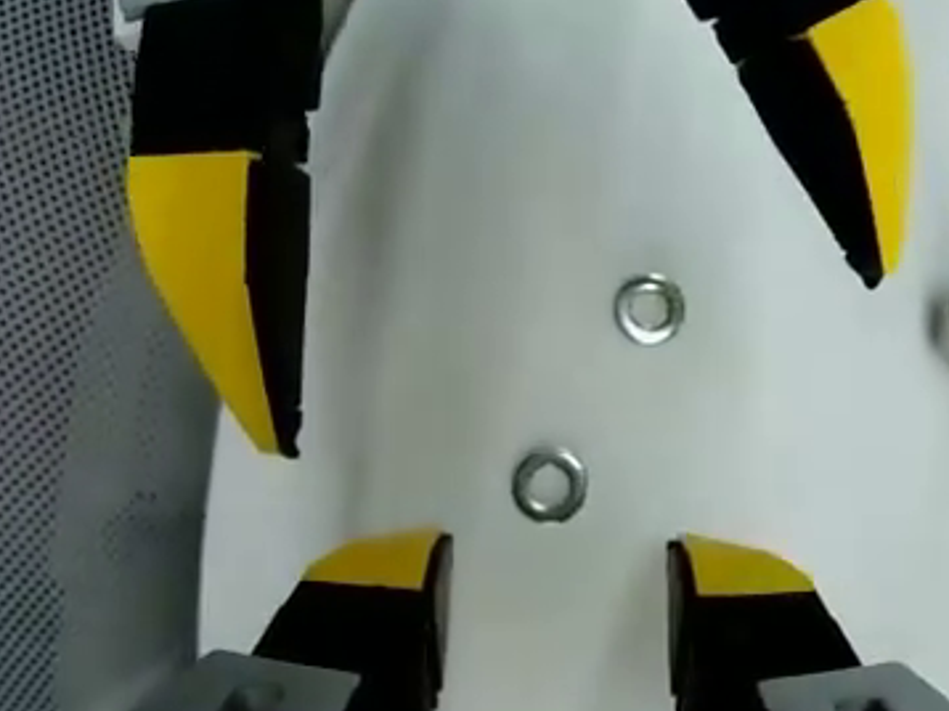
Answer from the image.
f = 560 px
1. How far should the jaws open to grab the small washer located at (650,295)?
0.8 in
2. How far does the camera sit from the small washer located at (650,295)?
6.1 in
